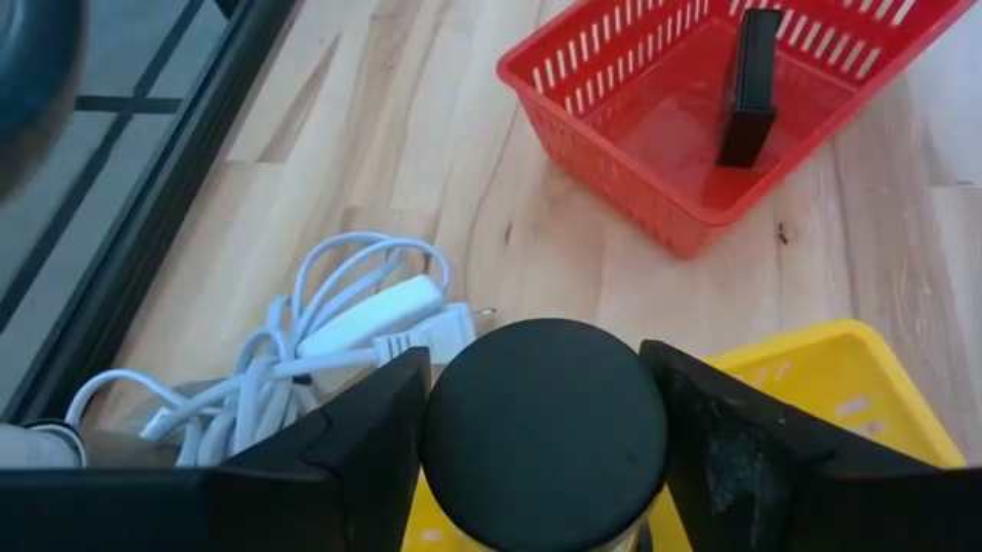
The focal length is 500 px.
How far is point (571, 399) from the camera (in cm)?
9.1
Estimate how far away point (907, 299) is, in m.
0.189
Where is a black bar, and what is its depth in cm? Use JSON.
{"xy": [752, 83], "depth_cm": 20.0}
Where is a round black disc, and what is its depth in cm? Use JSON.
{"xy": [545, 430], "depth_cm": 8.8}
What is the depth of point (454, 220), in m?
0.241
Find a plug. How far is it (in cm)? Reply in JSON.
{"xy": [444, 330], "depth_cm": 18.7}
